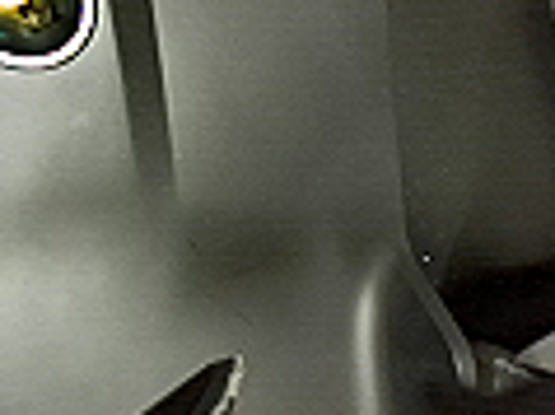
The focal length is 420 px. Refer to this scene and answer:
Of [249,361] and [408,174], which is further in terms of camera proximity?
[408,174]

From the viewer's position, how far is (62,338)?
7.21 inches

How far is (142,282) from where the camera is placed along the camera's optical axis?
0.19 metres

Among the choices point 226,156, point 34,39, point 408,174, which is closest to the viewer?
point 34,39

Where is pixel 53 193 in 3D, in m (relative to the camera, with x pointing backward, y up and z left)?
(-0.180, 0.006, 0.094)

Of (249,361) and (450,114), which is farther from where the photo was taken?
(450,114)

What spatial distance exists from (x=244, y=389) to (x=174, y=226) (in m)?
0.09

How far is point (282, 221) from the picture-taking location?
0.21 metres

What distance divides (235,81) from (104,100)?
0.194 feet

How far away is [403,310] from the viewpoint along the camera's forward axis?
8.45 inches

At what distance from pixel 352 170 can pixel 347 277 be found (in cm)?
5.7

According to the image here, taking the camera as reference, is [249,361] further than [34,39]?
Yes

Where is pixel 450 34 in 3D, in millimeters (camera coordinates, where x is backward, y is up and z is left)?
(-285, 120, -119)

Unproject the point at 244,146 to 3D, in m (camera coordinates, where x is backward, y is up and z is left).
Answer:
(-0.205, 0.030, 0.016)

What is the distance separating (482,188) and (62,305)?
26.1 cm

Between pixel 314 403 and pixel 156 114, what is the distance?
165 millimetres

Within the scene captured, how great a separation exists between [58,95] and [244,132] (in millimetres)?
80

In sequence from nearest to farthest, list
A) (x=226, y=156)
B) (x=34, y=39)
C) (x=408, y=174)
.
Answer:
(x=34, y=39) < (x=226, y=156) < (x=408, y=174)

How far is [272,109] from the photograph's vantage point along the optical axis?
0.684 ft

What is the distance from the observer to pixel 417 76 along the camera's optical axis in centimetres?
27.4

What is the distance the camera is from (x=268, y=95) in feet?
0.68

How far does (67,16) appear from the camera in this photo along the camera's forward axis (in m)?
0.17

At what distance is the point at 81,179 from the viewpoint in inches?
7.18
